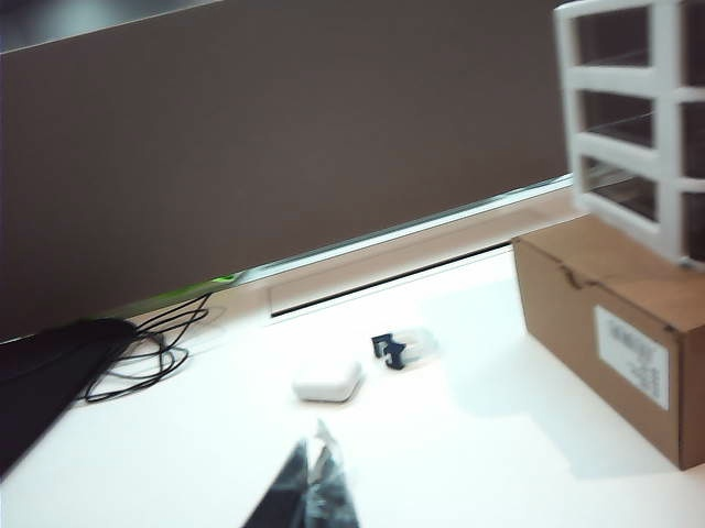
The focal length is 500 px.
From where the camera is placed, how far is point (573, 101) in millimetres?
382

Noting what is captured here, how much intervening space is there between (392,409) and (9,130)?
0.55 metres

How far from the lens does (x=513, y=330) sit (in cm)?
43.9

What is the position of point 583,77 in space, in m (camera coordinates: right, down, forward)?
(0.156, -0.133, 0.355)

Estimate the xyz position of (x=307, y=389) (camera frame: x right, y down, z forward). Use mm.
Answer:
(-45, 104, 415)

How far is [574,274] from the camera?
32.8 cm

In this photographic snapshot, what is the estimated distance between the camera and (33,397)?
504mm

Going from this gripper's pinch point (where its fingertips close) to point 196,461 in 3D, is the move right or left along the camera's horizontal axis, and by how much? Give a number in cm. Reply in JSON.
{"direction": "left", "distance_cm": 11.7}

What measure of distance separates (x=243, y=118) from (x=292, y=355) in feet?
1.04

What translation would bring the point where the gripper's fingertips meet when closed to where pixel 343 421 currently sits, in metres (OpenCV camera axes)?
(-0.005, 0.083, 0.290)

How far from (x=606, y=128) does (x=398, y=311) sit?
25.6cm

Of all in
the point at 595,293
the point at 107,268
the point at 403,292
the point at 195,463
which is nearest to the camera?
the point at 595,293

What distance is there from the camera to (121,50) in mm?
579

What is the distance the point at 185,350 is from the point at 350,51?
0.41 meters

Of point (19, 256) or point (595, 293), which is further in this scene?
point (19, 256)

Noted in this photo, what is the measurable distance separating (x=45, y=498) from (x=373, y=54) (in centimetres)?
57.1

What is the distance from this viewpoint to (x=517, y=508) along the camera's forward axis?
0.925 ft

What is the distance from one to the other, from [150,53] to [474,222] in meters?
0.46

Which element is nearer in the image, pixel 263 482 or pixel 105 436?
pixel 263 482

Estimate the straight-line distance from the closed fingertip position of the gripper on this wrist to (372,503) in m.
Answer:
0.24

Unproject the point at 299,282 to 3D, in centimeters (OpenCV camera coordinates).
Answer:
(-8.3, 2.2, 66.0)

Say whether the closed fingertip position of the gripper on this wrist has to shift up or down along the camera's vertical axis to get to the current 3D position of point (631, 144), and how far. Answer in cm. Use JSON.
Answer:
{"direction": "up", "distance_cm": 11.6}

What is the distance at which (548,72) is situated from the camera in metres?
0.68

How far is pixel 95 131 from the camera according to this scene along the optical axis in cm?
60.5

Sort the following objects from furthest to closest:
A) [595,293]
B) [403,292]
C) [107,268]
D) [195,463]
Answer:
[107,268], [403,292], [195,463], [595,293]

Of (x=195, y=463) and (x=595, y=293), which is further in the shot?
(x=195, y=463)

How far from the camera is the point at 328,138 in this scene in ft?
2.16
